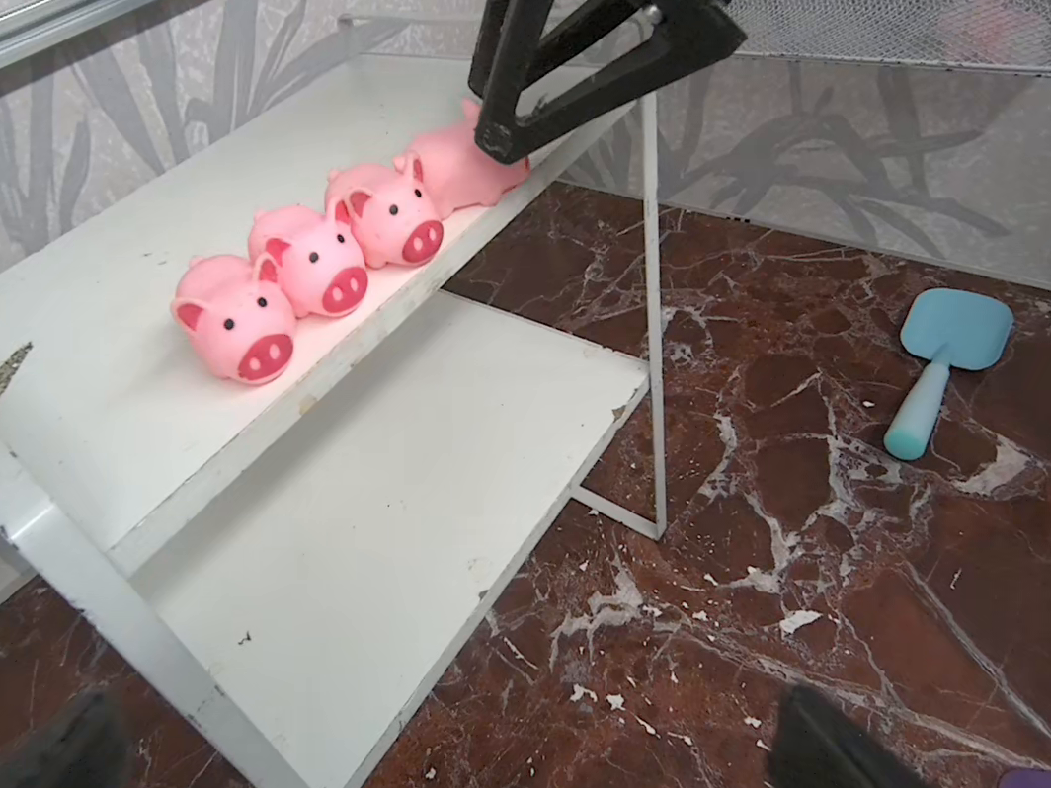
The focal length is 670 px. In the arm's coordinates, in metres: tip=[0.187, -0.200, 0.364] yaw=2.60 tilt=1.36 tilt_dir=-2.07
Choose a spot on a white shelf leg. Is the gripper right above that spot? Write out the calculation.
White shelf leg: at (653, 233)
Going straight down, the gripper lands: below the image
Offset right in the image ≈ 0.092 m
Offset up in the image ≈ 0.266 m
Image right, in the arm's axes = (cos(yaw), sin(yaw)) = (cos(2.60), sin(2.60)) = (-0.857, 0.516)
Image up, in the arm's axes = (-sin(yaw), cos(yaw)) = (-0.516, -0.857)
Move = offset right × image right + offset up × image up = 0.092 × (-0.857, 0.516) + 0.266 × (-0.516, -0.857) = (-0.216, -0.180) m
Goal = tip + move = (0.187, -0.200) + (-0.216, -0.180) = (-0.029, -0.380) m
Length of the move = √((-0.216)² + (-0.180)²) = 0.281 m
Lined up (within 0.02 m)? 0.281 ≥ 0.02, so no
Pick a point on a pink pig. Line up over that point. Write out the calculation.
Pink pig: at (231, 307)
Going straight down, the gripper lands: below the image
Offset right in the image ≈ -0.063 m
Offset up in the image ≈ 0.118 m
Image right, in the arm's axes = (cos(yaw), sin(yaw)) = (cos(2.60), sin(2.60)) = (-0.857, 0.516)
Image up, in the arm's axes = (-sin(yaw), cos(yaw)) = (-0.516, -0.857)
Move = offset right × image right + offset up × image up = -0.063 × (-0.857, 0.516) + 0.118 × (-0.516, -0.857) = (-0.007, -0.134) m
Goal = tip + move = (0.187, -0.200) + (-0.007, -0.134) = (0.180, -0.334) m
Length of the move = √((-0.007)² + (-0.134)²) = 0.134 m
Already lined up (within 0.02 m)? 0.134 ≥ 0.02, so no
